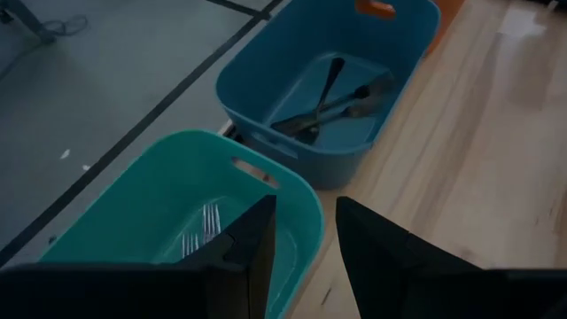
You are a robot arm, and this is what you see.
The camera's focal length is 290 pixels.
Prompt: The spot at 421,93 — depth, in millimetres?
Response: The image puts the spot at 421,93 at a depth of 433 millimeters.

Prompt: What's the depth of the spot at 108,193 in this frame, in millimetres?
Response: From the viewpoint of this photo, the spot at 108,193 is 253 millimeters away.

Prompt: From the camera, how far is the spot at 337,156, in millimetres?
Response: Measured from the camera, the spot at 337,156 is 261 millimeters away.

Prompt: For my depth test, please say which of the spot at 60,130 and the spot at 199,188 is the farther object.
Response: Given the spot at 60,130 and the spot at 199,188, the farther one from the lens is the spot at 60,130.

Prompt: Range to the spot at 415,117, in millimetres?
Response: By my estimate, the spot at 415,117 is 412 millimeters from the camera.

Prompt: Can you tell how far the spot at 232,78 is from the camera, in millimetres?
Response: Looking through the camera, the spot at 232,78 is about 337 millimeters away.

